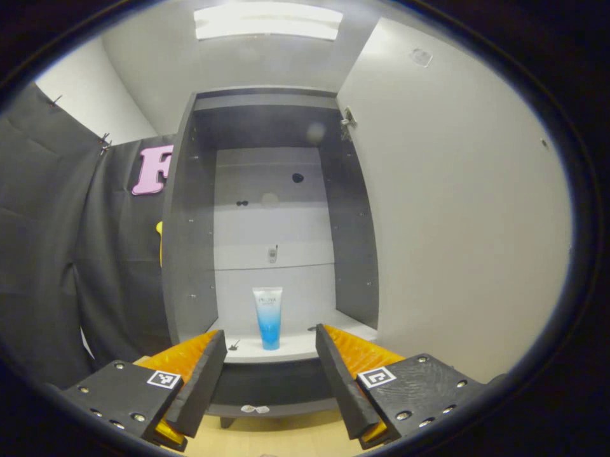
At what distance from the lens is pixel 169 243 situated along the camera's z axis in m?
0.279

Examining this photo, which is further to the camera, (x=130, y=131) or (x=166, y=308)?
(x=130, y=131)

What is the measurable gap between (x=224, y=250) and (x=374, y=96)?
0.621 meters

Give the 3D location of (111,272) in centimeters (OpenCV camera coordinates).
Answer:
(-95.0, 25.7, 64.5)

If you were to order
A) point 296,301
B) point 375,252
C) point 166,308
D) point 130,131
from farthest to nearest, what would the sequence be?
point 130,131
point 296,301
point 375,252
point 166,308

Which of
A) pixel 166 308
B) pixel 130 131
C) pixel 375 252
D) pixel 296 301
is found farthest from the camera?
pixel 130 131

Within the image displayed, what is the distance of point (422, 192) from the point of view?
9.77 inches

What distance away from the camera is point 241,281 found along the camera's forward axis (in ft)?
1.946

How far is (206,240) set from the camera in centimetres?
50.9

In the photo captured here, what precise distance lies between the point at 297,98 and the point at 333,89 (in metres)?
0.120

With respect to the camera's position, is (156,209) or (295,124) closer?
(295,124)

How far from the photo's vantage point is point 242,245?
61.7 centimetres

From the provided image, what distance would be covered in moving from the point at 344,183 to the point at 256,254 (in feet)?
1.184

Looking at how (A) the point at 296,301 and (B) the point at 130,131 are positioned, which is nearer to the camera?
(A) the point at 296,301

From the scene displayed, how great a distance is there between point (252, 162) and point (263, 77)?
186.0 cm

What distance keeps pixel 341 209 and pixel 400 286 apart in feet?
1.086

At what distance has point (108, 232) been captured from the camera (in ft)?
2.229

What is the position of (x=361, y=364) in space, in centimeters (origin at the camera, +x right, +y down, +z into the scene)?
(3.6, 8.3, 8.5)

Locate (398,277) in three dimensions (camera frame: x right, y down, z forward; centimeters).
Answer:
(15.9, 9.1, 30.7)

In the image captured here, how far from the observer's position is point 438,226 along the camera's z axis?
22.3cm

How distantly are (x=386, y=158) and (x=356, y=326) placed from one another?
1.373 ft

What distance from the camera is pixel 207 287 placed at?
477mm

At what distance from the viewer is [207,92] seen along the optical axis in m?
0.367
